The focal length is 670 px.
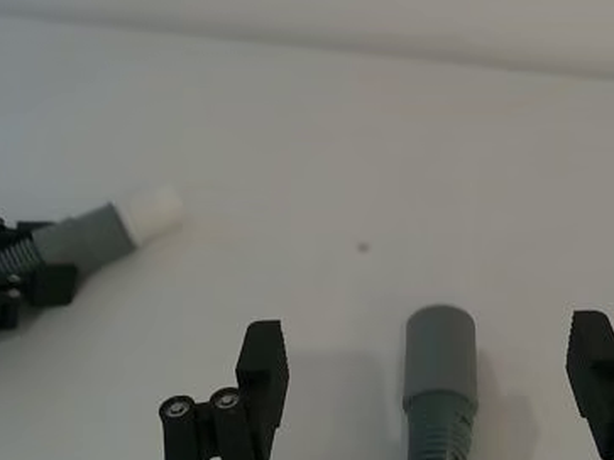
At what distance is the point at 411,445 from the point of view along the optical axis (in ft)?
0.654

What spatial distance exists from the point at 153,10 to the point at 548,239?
1.073ft

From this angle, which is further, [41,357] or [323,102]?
[323,102]

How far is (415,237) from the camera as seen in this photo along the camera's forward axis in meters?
0.287

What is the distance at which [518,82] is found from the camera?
361 millimetres

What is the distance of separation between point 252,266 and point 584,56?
23.9 centimetres

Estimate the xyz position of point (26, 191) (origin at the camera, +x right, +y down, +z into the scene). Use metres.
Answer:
(-0.136, -0.018, 0.350)

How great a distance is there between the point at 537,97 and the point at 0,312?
273 mm

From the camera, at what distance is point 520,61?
0.394 m

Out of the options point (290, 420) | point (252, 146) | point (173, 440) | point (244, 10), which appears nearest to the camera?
point (173, 440)

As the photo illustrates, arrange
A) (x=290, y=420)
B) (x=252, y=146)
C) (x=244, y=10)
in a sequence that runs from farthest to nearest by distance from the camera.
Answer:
(x=244, y=10)
(x=252, y=146)
(x=290, y=420)

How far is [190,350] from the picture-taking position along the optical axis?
268 mm

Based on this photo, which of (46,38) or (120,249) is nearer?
(120,249)

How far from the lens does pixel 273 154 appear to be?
338 millimetres

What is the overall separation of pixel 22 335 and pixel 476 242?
0.626 ft

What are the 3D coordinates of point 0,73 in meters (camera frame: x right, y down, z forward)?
(-0.182, -0.094, 0.434)

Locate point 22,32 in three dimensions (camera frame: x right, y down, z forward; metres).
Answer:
(-0.183, -0.128, 0.469)

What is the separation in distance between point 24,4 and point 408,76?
29.8 centimetres

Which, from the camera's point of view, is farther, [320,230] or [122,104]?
[122,104]

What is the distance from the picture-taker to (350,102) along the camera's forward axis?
361 mm

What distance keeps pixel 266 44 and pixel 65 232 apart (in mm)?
194

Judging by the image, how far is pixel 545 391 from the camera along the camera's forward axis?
0.232 m

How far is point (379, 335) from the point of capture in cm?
25.8
